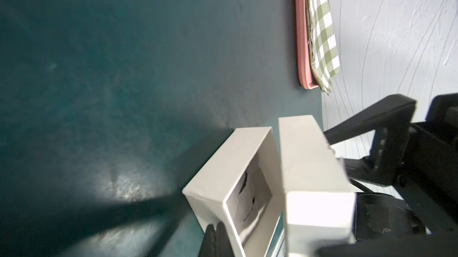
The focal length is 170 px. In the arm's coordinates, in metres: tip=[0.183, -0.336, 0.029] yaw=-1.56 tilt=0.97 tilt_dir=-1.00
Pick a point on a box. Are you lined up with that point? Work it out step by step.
Box: at (326, 227)
Going straight down, the gripper lands at: (189, 223)
Error right in the image ≈ 0.030 m
Error up in the image ≈ 0.009 m, ignoring height (the point only appears below the landing spot because of the viewpoint)
Image right, in the arm's axes = (cos(yaw), sin(yaw)) = (cos(-1.56), sin(-1.56)) = (0.011, -1.000)
Image up, in the arm's axes = (-sin(yaw), cos(yaw)) = (1.000, 0.011)
Move = error right × image right + error up × image up = 0.030 × (0.011, -1.000) + 0.009 × (1.000, 0.011) = (0.009, -0.030) m
Target = tip + move = (0.183, -0.336) + (0.009, -0.030) = (0.192, -0.366) m
Length of the move = √(0.009² + (-0.030)²) = 0.031 m
Lined up (within 0.02 m)? 0.031 ≥ 0.02, so no
